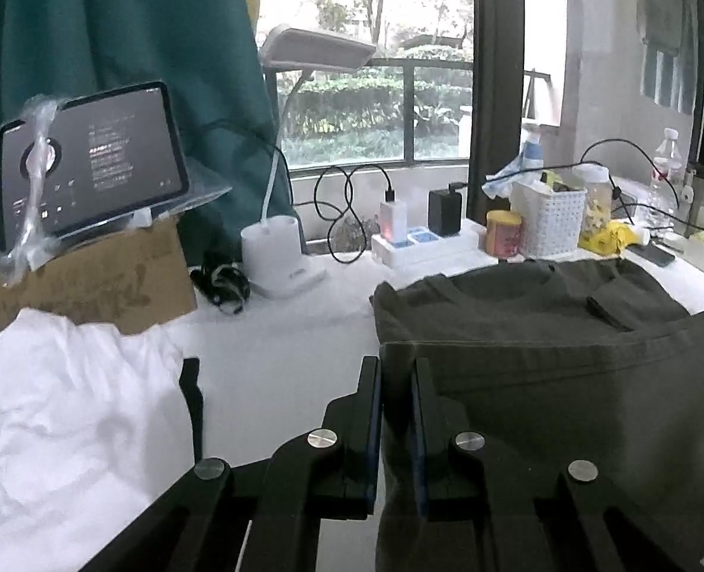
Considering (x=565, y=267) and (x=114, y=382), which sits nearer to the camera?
(x=114, y=382)

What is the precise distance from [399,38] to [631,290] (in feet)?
5.947

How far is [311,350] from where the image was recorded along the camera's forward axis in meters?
0.368

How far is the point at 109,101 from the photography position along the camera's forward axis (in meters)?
0.325

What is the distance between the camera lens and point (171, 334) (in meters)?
0.391

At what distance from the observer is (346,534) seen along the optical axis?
20.2 centimetres

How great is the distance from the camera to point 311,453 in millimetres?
74

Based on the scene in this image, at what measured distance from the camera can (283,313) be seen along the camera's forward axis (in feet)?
1.404

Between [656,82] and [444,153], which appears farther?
[444,153]

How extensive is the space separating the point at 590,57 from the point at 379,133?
1.363 m

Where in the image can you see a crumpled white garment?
(73, 407)

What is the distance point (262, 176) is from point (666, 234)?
2.393 feet

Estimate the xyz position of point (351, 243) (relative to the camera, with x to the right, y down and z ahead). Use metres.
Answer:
(-0.001, -0.068, 0.573)

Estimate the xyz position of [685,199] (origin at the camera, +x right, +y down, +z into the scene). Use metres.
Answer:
(0.630, -0.166, 0.463)

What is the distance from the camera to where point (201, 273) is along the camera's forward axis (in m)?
0.488

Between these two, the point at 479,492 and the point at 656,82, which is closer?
the point at 479,492

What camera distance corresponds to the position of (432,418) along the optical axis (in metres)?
0.083

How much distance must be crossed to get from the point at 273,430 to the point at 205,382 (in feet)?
0.307
